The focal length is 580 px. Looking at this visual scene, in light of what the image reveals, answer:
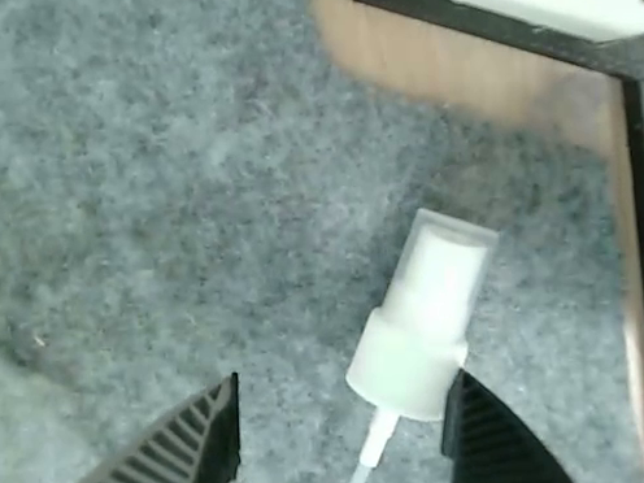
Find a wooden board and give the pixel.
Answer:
[460,81]

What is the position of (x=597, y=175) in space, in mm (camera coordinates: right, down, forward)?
(60, -14, 132)

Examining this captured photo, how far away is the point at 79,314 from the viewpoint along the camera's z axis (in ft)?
0.47

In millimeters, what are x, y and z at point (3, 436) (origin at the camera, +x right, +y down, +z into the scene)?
(-86, 53, 154)

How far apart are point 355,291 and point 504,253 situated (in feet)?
0.12

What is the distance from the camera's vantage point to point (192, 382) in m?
0.15

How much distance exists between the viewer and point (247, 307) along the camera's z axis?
5.57 inches

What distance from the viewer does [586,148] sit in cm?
13.0

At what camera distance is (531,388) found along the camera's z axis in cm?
15.1

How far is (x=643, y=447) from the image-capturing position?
0.16 meters

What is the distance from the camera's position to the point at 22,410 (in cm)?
15.1

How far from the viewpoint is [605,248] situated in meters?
0.14

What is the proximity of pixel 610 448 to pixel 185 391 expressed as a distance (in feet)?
0.38

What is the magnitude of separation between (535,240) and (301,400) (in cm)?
7.0

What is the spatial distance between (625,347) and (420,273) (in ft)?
0.20
